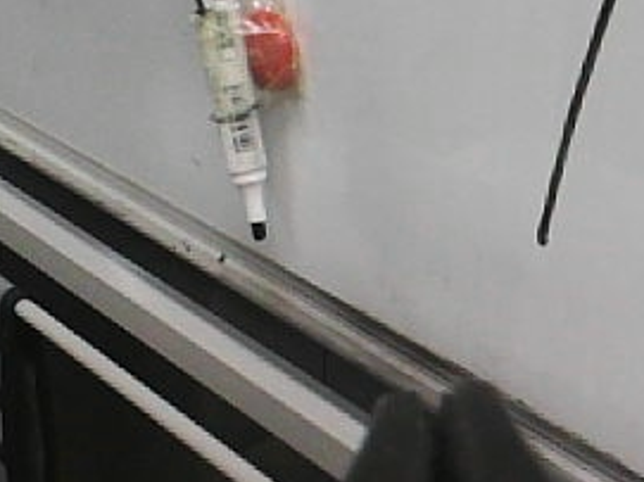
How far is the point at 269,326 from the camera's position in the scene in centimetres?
46.1

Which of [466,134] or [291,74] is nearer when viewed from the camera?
[466,134]

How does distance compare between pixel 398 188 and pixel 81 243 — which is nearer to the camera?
pixel 398 188

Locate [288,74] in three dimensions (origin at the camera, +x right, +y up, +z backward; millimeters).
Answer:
(-12, 57, -402)

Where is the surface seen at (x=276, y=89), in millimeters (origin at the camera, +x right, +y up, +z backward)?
(-16, 53, -407)

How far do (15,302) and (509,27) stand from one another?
0.389 metres

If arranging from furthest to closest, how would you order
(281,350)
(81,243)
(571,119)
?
(81,243), (281,350), (571,119)

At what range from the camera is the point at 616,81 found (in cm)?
30.3

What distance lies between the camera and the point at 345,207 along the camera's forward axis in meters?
0.405

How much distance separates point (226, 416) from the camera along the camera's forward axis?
511mm

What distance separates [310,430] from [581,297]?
0.153 meters

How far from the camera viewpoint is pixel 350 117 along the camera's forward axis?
15.34 inches

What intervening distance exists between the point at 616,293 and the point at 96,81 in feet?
0.892

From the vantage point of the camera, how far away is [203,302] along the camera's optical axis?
1.630 ft

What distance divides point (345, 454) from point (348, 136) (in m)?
0.123

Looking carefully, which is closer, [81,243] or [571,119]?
[571,119]

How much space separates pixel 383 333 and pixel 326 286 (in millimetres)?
31

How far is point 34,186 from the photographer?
1.952 feet

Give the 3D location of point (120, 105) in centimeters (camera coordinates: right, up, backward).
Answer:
(-8.5, 5.8, -50.1)

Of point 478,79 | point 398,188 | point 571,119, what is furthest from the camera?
point 398,188

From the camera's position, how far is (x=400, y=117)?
0.371 m

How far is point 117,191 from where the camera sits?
51.7 cm

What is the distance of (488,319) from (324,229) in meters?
0.079
